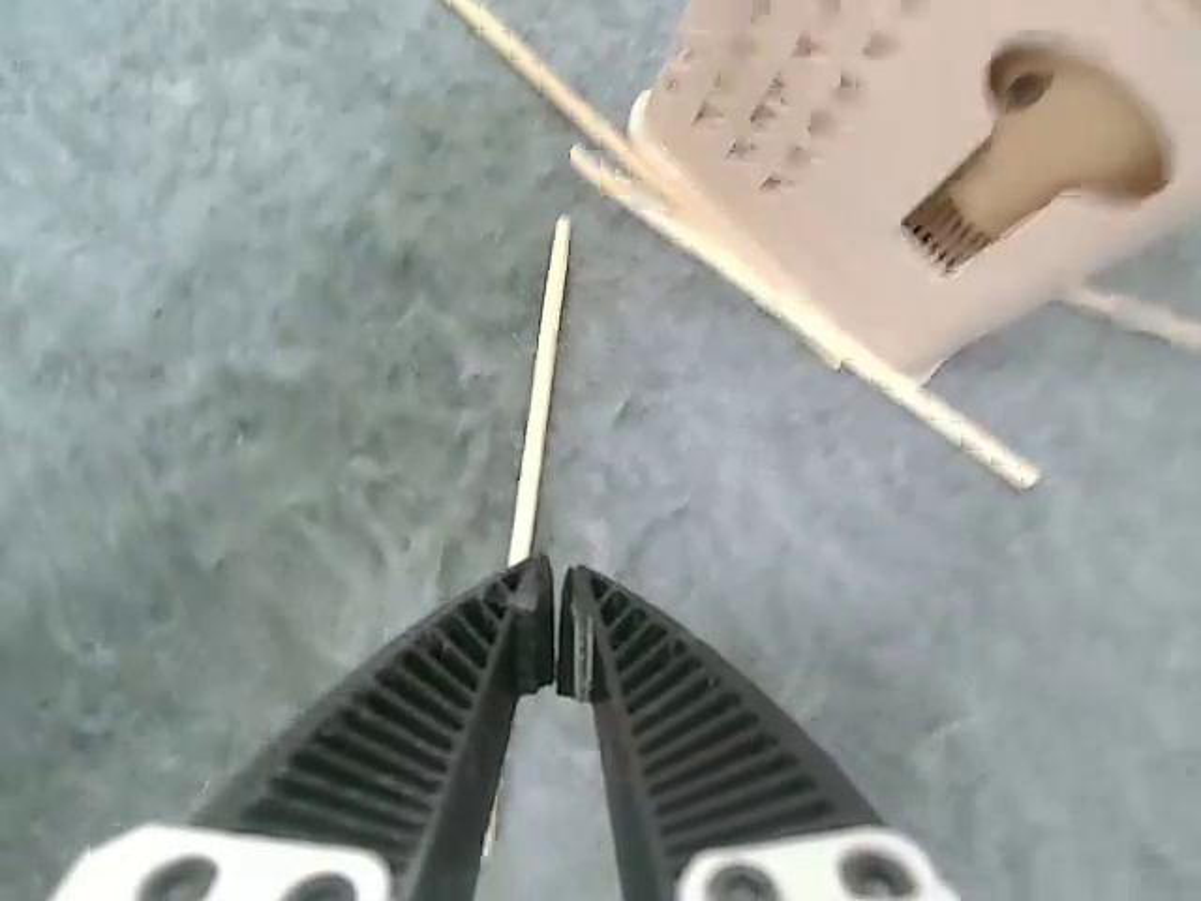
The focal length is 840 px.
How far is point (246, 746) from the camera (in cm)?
21.7
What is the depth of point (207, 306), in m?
0.246
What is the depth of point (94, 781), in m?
0.207
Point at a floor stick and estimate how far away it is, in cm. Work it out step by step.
Pixel: (695, 243)
Edges: (571, 157), (1035, 484)
Size in pixels = sqrt((1035 - 571)^2 + (484 - 157)^2) = 568 px
Actual size ≈ 20.0 cm
Depth = focal length * actual size / size in pixels = 840 * 20.0 / 568 = 29.6 cm
